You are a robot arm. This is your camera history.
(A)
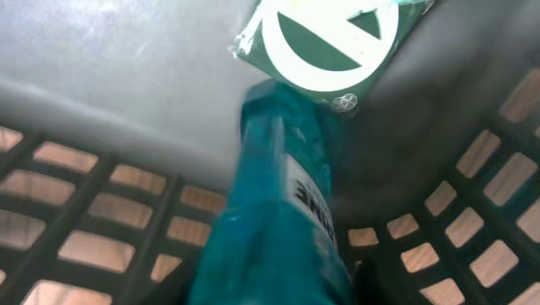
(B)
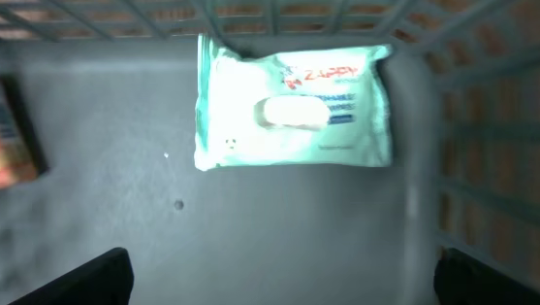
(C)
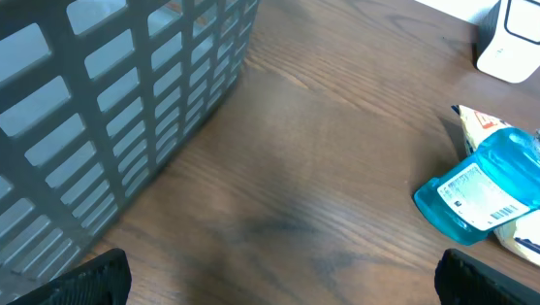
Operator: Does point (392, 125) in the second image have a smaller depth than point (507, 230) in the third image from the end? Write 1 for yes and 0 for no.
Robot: 0
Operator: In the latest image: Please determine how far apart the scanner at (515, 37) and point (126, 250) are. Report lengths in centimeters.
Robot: 58.3
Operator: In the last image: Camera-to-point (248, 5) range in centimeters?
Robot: 28.3
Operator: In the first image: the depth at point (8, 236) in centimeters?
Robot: 12.4
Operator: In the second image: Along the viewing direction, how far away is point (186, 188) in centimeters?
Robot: 22.9
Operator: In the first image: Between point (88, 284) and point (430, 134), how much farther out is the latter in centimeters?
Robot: 5.7
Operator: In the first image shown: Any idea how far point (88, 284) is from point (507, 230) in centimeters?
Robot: 17.9
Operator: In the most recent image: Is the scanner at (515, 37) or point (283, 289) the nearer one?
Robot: point (283, 289)
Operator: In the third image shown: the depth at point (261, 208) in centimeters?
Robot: 31.1
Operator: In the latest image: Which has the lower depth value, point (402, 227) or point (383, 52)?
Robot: point (402, 227)
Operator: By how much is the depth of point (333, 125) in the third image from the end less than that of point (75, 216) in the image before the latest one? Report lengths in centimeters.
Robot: 6.3
